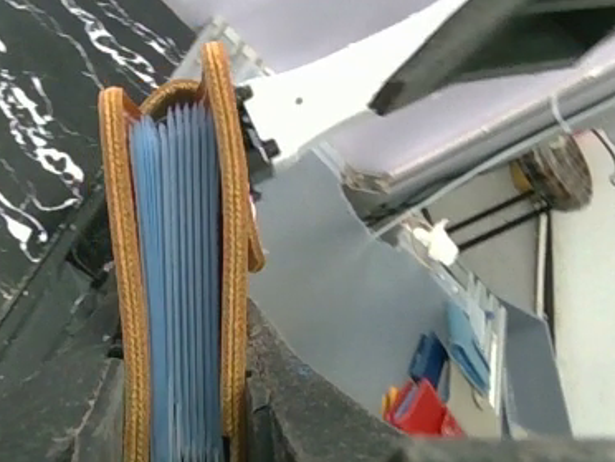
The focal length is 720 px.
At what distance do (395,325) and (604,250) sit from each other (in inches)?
105.79

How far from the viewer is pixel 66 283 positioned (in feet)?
1.73

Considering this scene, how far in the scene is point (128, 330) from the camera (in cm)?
10.3

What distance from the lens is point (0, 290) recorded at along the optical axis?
1.578 ft

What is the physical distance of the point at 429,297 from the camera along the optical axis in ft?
3.06

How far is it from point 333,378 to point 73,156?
33.7cm

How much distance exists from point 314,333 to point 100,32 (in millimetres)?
364

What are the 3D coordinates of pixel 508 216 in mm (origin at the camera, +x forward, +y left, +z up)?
(2175, -568, 45)

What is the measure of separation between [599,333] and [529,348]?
39.8cm

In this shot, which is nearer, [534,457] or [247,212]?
[534,457]

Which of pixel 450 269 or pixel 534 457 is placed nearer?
pixel 534 457

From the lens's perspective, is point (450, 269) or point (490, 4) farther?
point (450, 269)

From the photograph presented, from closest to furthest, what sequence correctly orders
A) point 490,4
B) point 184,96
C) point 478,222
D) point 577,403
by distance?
point 184,96, point 490,4, point 478,222, point 577,403

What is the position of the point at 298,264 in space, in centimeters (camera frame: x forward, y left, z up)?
(75.5, 1.2, -3.4)

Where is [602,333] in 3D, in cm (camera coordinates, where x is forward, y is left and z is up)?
(300.7, -113.6, -39.8)

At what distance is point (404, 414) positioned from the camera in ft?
2.44

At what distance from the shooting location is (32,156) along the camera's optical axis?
1.790 feet

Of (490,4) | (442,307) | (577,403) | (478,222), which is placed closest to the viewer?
(490,4)

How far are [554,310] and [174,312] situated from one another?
332.3cm

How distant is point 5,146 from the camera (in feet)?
1.73

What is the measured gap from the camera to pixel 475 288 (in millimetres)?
1034

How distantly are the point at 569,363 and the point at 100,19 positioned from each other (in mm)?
2734

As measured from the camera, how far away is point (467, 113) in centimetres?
81.5
